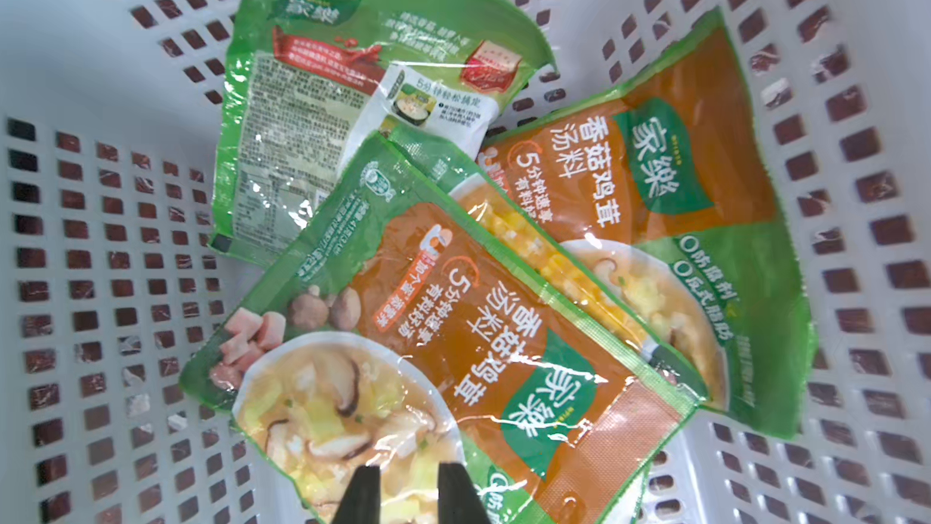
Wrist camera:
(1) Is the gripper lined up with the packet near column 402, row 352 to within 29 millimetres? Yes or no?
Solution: yes
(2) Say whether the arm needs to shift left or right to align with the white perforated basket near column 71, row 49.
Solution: left
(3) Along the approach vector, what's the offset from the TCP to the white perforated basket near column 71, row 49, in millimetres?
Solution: 100 millimetres
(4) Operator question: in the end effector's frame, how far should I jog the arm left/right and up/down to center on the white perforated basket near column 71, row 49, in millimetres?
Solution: left by 123 millimetres, up by 84 millimetres
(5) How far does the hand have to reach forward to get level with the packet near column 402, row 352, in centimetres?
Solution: 6.0 centimetres
